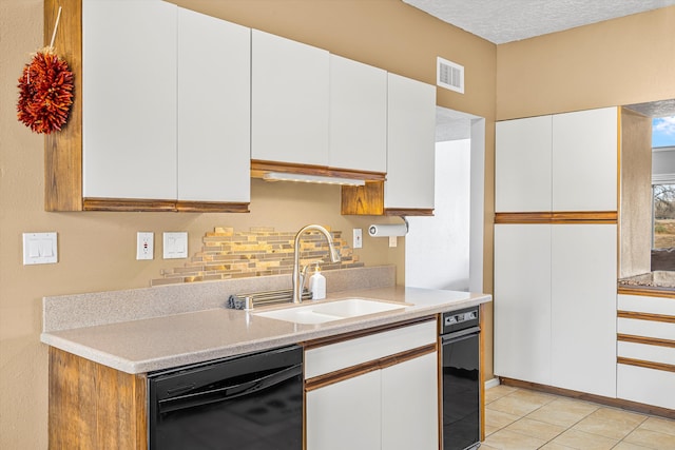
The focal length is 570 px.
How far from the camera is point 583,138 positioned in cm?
412

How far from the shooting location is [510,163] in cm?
451

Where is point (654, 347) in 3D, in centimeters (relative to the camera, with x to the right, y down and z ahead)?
(210, 81, 379)

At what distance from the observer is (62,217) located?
2205 mm

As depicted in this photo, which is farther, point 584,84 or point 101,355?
point 584,84

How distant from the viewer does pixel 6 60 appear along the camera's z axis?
2072mm

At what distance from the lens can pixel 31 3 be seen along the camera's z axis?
2125mm

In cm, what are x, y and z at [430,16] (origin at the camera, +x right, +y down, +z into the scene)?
(65, -146, 401)

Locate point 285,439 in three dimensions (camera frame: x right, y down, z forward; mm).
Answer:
(-191, 786, 2096)

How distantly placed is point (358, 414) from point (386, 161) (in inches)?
53.6

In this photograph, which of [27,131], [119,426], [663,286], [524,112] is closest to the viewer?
[119,426]

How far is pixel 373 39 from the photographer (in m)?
3.56

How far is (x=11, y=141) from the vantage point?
6.84 ft

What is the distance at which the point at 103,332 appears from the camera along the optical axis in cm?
212

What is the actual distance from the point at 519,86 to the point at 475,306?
217 centimetres

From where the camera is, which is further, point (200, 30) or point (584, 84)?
point (584, 84)

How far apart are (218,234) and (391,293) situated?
3.62 ft

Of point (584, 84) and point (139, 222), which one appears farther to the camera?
point (584, 84)

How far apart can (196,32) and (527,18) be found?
8.88ft

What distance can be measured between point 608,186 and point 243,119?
2808 mm

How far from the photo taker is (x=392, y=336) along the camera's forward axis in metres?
2.65

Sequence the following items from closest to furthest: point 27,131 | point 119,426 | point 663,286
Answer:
1. point 119,426
2. point 27,131
3. point 663,286

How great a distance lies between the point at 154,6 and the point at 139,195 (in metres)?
0.70
